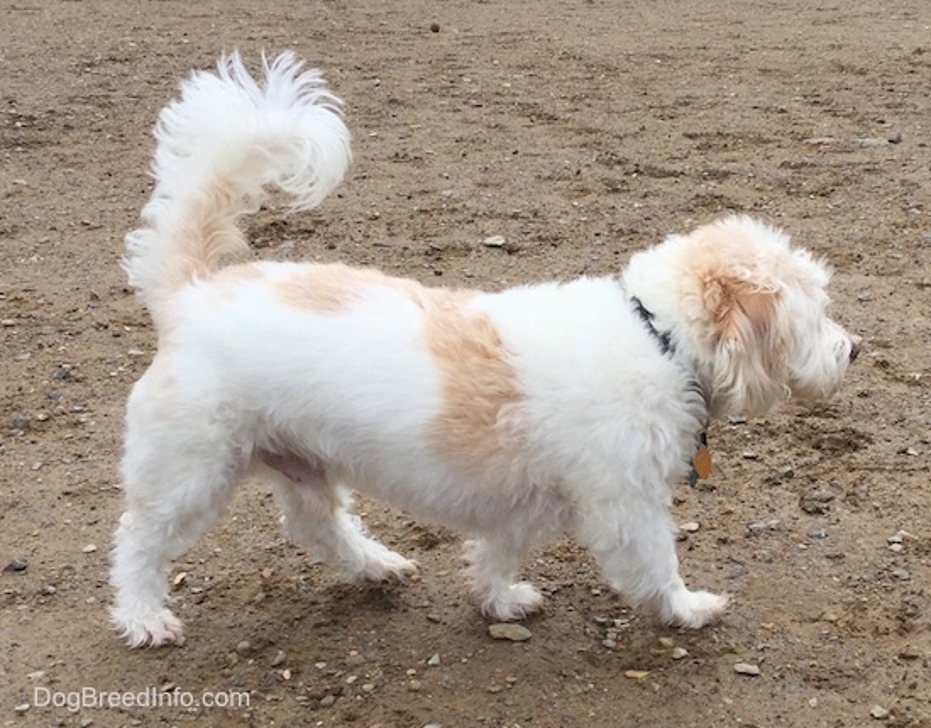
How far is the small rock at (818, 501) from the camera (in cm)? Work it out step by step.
Edge pixels: (799, 499), (833, 499)
Physical size ≈ 11.6 cm
Apparent size = 833 − 799 = 34 px
Focal length ≈ 1100 px
Distance from the camera = focal length × physical size ÷ apparent size = 1100 × 11.6 ÷ 34 = 375.3 cm
